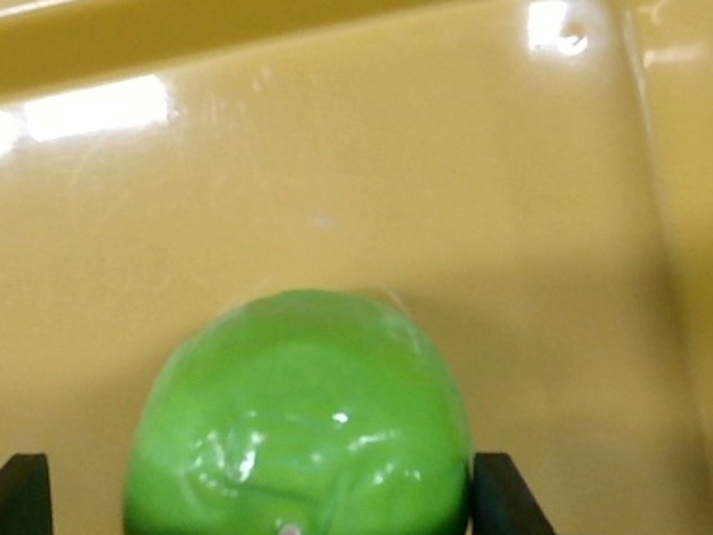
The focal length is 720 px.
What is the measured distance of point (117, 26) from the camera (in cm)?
16.5

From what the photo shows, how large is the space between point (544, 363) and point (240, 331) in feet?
0.308

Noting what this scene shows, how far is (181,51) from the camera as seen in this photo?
0.182 meters

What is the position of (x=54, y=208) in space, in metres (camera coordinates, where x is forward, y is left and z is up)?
(0.187, 0.081, 0.016)

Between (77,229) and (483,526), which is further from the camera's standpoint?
(77,229)

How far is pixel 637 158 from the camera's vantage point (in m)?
0.193

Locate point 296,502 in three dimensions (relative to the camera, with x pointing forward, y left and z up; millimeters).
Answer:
(125, 11, -40)

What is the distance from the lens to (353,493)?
12.7cm

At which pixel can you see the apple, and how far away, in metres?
(294, 474), 0.126 metres

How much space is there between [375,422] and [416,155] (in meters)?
0.084

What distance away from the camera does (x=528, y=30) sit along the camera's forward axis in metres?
0.189

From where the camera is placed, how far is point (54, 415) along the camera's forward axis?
192 mm

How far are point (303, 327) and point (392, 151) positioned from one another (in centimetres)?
7.1

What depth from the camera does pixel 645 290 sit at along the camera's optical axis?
19.7 cm

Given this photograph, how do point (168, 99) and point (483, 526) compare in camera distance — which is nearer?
point (483, 526)

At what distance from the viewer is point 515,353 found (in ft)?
0.646

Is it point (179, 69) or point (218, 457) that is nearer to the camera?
point (218, 457)

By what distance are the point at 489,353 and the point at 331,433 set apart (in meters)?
0.080
